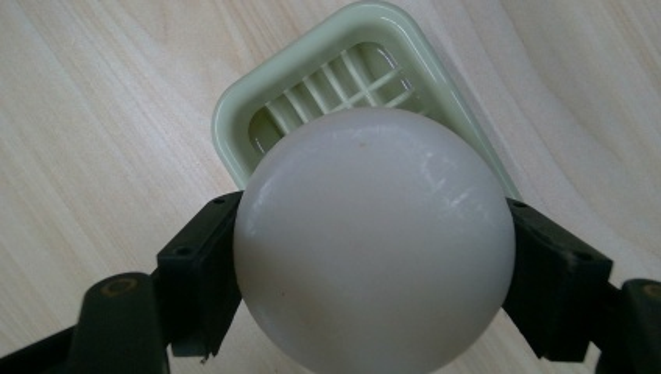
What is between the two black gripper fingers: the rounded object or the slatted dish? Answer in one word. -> Object
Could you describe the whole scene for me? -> Two black gripper fingers are on either side of a smooth, rounded white object in the foreground. Partly hidden behind it is a pale green dish with a slatted bottom, resting on a light wood-grain surface.
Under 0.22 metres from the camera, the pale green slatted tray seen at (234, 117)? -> Yes.
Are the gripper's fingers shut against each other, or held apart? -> Held apart, around an object
